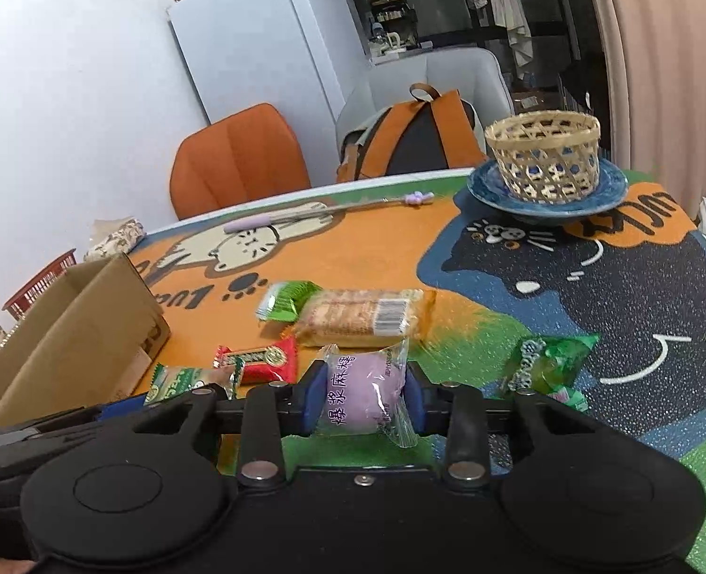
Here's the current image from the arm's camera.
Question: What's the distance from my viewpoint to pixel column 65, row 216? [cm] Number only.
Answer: 71.1

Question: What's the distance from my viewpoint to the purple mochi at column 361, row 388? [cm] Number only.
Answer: 12.7

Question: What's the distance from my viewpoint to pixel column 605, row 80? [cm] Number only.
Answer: 100.9

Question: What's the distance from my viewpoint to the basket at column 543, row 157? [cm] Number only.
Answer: 24.0

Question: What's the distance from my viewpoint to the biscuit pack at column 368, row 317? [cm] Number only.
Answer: 22.3

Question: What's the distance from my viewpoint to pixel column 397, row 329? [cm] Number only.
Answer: 21.0

